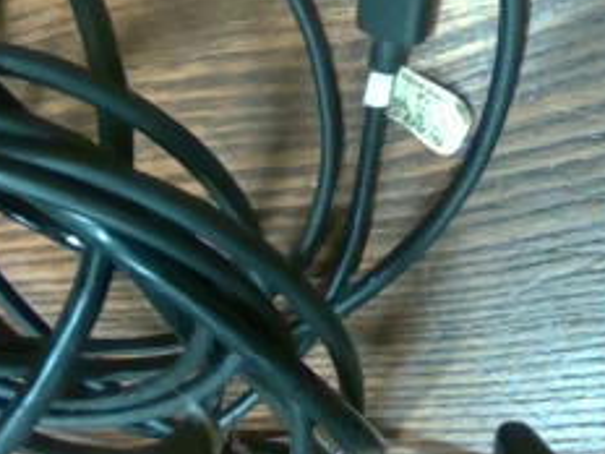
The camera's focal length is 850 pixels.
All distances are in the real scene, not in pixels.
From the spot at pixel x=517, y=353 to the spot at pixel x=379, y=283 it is 3.0cm.
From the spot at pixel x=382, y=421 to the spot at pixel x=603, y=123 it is 8.0cm.
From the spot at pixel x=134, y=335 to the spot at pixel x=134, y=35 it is 7.0cm.
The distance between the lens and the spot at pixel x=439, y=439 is 17.8cm.
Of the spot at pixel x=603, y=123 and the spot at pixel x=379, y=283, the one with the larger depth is the spot at pixel x=379, y=283.
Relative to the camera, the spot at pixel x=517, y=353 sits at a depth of 16.2cm.
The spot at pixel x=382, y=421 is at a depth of 18.2cm.
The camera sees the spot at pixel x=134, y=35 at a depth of 16.8cm.
